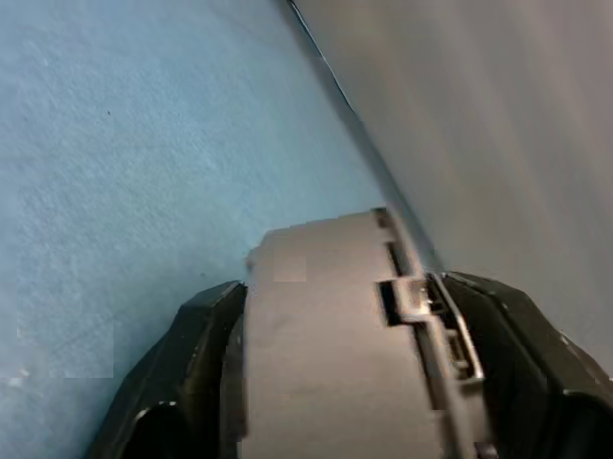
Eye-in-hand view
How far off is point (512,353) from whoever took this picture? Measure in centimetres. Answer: It's about 6.7 cm away.
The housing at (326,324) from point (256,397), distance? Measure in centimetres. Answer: ~1.7 cm
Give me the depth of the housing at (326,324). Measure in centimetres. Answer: I'd say 6.9 cm.
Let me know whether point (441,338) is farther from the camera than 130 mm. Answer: No
